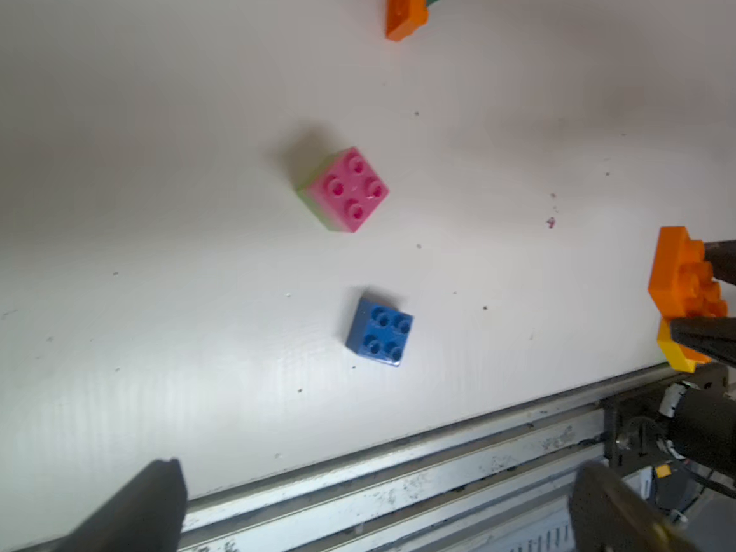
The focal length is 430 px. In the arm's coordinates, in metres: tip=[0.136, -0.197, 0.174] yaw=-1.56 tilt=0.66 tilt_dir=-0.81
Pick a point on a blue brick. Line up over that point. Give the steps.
Blue brick: at (381, 327)
Spot straight below the gripper: (232, 328)
Error right in the picture ≈ 0.082 m
Error up in the picture ≈ -0.004 m
Picture right, in the arm's axes = (cos(yaw), sin(yaw)) = (cos(-1.56), sin(-1.56)) = (0.011, -1.000)
Picture up, in the arm's axes = (-sin(yaw), cos(yaw)) = (1.000, 0.011)
Move = error right × picture right + error up × picture up = 0.082 × (0.011, -1.000) + (-0.004) × (1.000, 0.011) = (-0.003, -0.082) m
New position = tip + move = (0.136, -0.197) + (-0.003, -0.082) = (0.133, -0.279) m
Distance to move = √((-0.003)² + (-0.082)²) = 0.082 m
Lined up already (within 0.02 m)? 0.082 ≥ 0.02, so no
